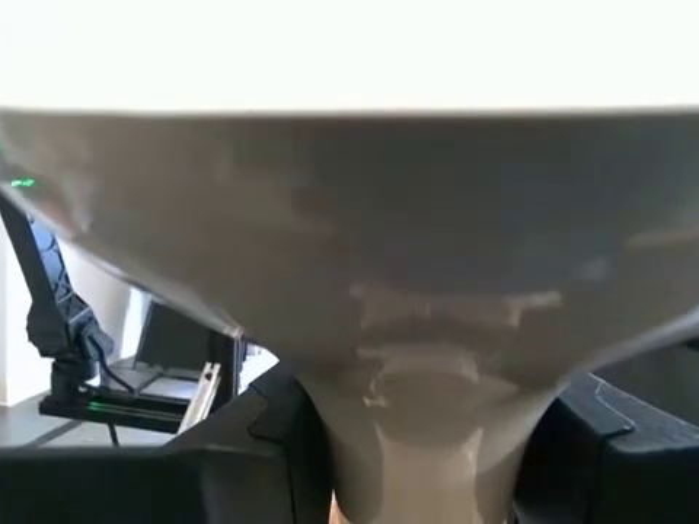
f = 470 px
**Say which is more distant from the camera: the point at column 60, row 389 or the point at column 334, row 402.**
The point at column 60, row 389.

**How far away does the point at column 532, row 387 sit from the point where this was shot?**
6.4 centimetres.

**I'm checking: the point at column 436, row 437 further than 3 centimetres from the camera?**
Yes.

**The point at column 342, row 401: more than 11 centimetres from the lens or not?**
No.

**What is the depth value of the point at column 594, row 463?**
5.9 centimetres.

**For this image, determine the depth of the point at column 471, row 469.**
6.9 centimetres.

